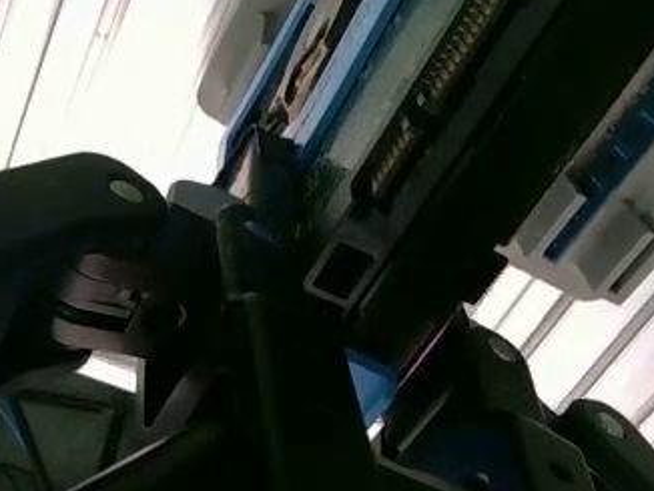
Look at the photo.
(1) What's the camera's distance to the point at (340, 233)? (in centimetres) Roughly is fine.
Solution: The depth is 11 cm.
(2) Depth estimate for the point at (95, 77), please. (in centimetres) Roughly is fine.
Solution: It's about 32 cm away.
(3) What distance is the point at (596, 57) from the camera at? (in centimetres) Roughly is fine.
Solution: It's 10 cm away.
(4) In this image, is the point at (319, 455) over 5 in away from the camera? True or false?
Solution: false
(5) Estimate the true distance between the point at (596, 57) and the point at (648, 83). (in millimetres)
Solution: Estimated: 249 mm.
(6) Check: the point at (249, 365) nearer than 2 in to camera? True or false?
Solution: false
